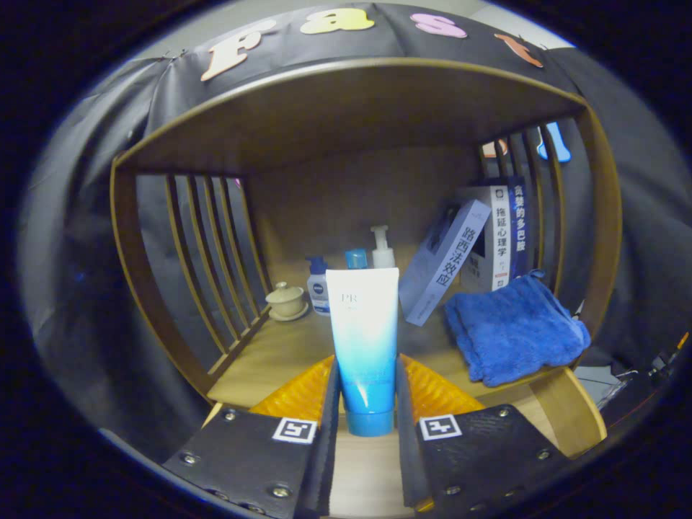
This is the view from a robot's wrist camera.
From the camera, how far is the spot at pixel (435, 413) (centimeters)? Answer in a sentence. The estimated depth of the spot at pixel (435, 413) from the camera is 7 centimetres.
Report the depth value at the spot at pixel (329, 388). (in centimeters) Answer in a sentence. The camera is separated from the spot at pixel (329, 388) by 10 centimetres.
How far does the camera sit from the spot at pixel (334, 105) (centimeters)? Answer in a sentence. The distance from the camera to the spot at pixel (334, 105) is 20 centimetres.
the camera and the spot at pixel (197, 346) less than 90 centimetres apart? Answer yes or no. Yes.
